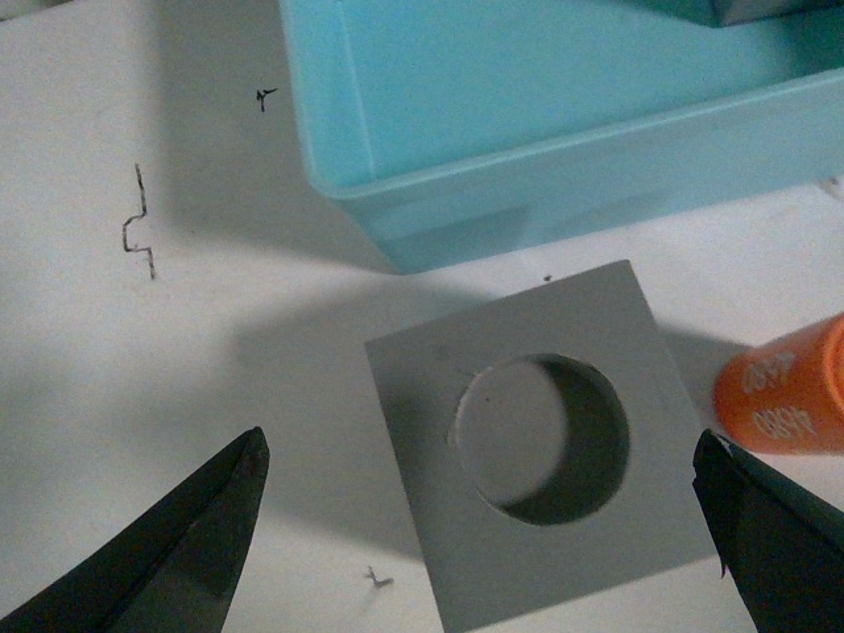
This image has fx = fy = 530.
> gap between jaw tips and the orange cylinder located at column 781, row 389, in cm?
13 centimetres
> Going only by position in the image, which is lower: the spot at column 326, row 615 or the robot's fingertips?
the spot at column 326, row 615
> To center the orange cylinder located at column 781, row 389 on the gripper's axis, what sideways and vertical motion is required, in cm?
right by 11 centimetres and down by 4 centimetres
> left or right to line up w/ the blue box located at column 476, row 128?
right
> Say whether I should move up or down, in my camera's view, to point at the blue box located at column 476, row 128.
up
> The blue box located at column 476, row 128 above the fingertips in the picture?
yes
